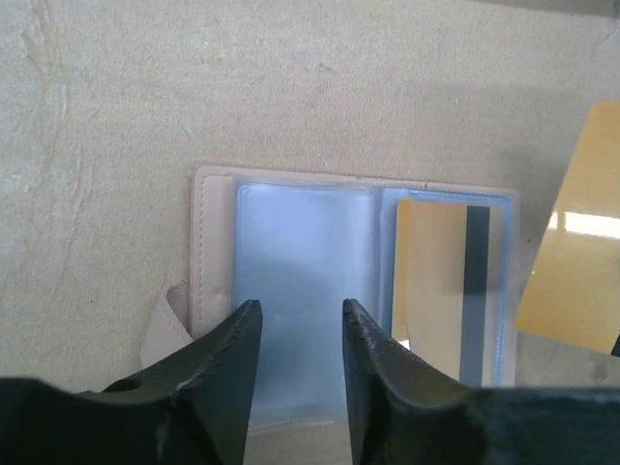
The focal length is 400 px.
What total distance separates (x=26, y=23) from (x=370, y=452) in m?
0.161

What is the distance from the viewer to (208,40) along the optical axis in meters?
0.152

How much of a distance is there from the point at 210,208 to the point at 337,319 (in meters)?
0.070

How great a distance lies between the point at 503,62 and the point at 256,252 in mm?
155

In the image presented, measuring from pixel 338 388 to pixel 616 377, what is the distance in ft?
0.610

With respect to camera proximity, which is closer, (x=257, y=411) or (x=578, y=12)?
(x=257, y=411)

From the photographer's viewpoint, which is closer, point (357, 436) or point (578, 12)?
point (357, 436)

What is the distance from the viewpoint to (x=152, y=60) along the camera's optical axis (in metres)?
0.146

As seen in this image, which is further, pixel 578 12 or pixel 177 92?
pixel 578 12

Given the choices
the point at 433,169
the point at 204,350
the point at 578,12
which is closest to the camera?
the point at 204,350

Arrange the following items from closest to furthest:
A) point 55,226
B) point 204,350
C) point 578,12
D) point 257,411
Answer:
point 204,350
point 55,226
point 257,411
point 578,12

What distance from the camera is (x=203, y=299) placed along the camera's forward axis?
154 millimetres

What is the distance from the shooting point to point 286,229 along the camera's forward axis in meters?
0.162

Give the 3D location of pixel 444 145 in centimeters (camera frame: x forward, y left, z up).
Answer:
(18.8, -6.3, 4.1)

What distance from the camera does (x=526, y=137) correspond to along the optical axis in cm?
20.5

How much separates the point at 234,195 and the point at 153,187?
0.029 metres

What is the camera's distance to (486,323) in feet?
0.654

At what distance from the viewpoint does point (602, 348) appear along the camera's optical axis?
14.1cm

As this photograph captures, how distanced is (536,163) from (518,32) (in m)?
0.067

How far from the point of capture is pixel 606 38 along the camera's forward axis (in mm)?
222

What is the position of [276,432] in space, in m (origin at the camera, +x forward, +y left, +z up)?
(0.165, 0.014, -0.083)

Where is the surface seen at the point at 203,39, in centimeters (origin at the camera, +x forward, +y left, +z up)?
(15.1, 4.0, 7.1)

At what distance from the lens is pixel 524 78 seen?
8.00 inches
